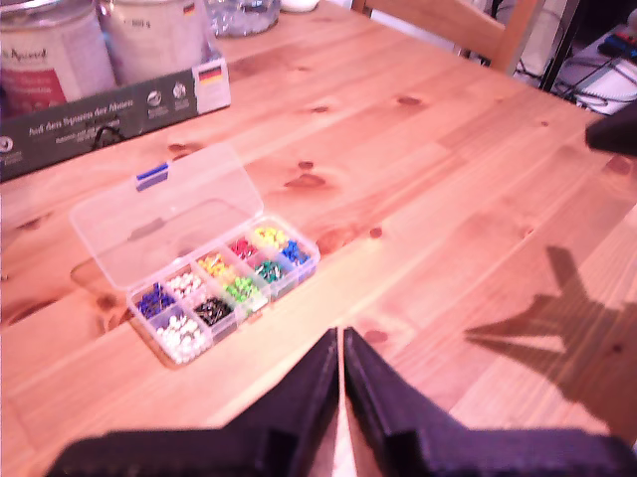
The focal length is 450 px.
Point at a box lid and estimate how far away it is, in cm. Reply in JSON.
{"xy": [149, 221], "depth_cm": 36.7}
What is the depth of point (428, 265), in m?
0.35
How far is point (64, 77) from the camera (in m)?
0.38
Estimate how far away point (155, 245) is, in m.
0.35
